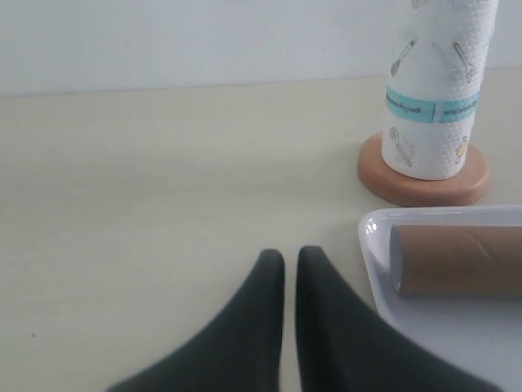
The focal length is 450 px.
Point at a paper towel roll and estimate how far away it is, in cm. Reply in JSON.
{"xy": [443, 23], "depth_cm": 33.6}
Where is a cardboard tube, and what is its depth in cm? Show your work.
Location: (439, 260)
Opposite edges: (486, 297), (487, 227)
Size in pixels = √((487 − 486)² + (297 − 227)²) = 70 px
Physical size ≈ 4.9 cm
Depth = focal length × physical size ÷ size in pixels = 450 × 4.9 ÷ 70 = 31.5 cm
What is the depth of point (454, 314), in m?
0.321
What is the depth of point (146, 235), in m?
0.398
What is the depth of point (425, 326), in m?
0.314
